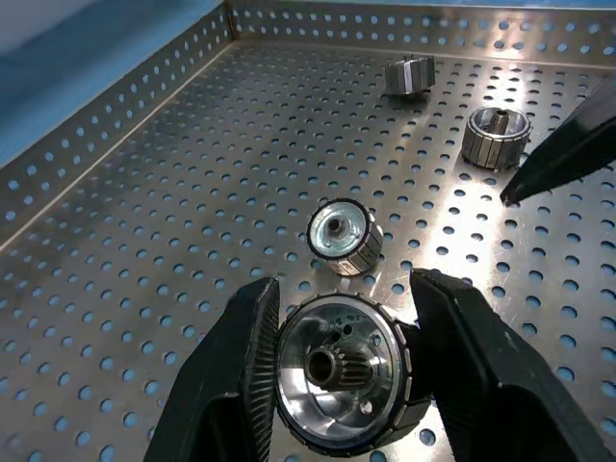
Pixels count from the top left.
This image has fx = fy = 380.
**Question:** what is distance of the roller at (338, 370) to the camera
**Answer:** 7.8 cm or so.

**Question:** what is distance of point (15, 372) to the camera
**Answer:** 20.6 cm or so.

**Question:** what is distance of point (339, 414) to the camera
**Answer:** 8.3 cm or so.

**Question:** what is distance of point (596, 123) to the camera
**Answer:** 10.4 cm or so.

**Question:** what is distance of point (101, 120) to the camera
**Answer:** 31.0 cm or so.

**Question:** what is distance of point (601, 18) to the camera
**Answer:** 29.1 cm or so.

